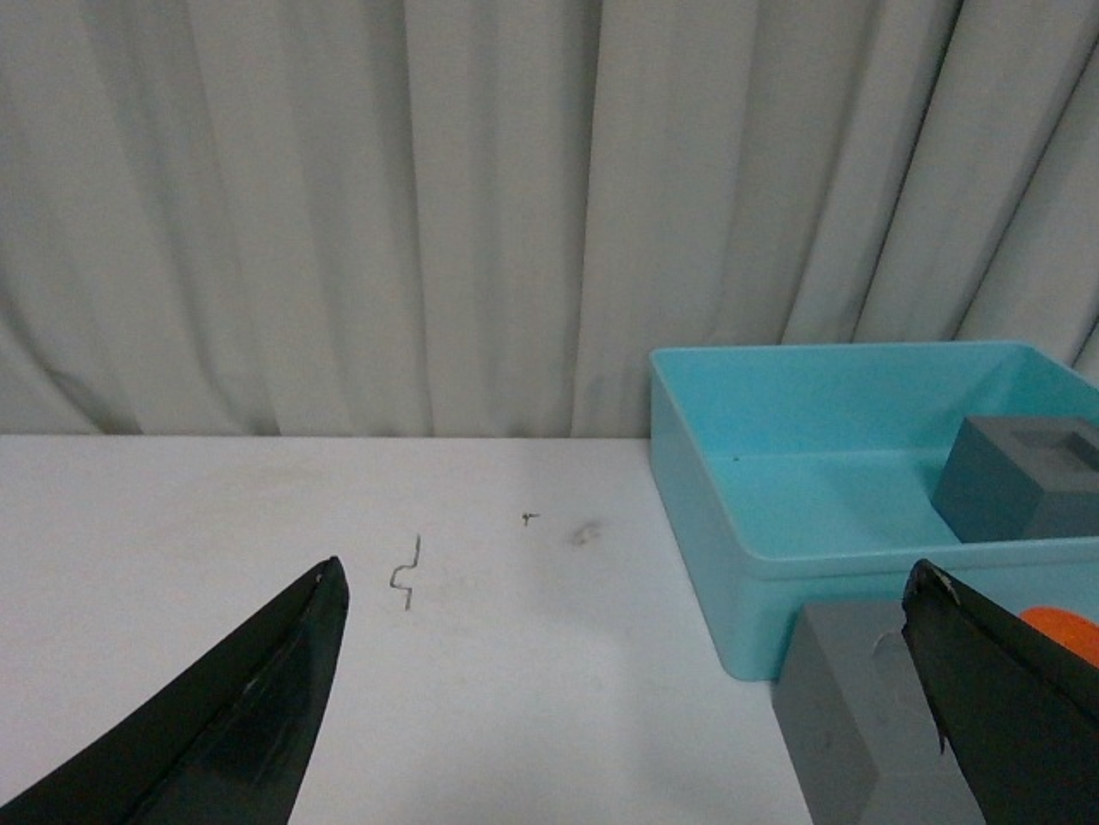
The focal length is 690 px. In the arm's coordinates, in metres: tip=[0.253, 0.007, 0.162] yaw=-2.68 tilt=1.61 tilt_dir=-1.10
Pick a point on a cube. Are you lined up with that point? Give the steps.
Cube: pixel (859, 712)
Spot straight below the gripper: below the picture
Offset right in the picture ≈ 0.127 m
Offset up in the picture ≈ 0.117 m
Picture right, in the arm's axes = (cos(yaw), sin(yaw)) = (cos(-2.68), sin(-2.68)) = (-0.895, -0.445)
Picture up, in the arm's axes = (-sin(yaw), cos(yaw)) = (0.445, -0.895)
Move = offset right × picture right + offset up × picture up = 0.127 × (-0.895, -0.445) + 0.117 × (0.445, -0.895) = (-0.062, -0.161) m
Goal = tip + move = (0.253, 0.007) + (-0.062, -0.161) = (0.191, -0.154) m
Distance to move = √((-0.062)² + (-0.161)²) = 0.173 m
Lined up (within 0.02 m)? 0.173 ≥ 0.02, so no
